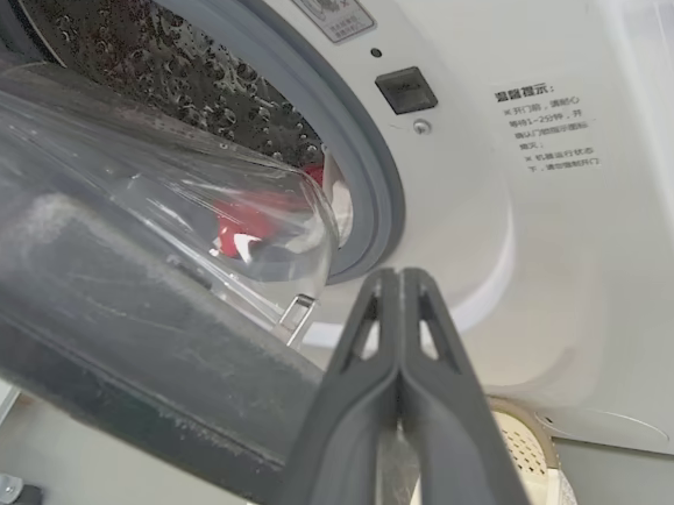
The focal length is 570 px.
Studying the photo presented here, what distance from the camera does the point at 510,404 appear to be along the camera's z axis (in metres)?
0.472

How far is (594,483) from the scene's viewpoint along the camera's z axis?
0.518m

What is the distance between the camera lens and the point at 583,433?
49.2cm

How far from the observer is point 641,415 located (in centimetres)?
42.1

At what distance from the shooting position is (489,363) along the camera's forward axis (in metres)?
0.432
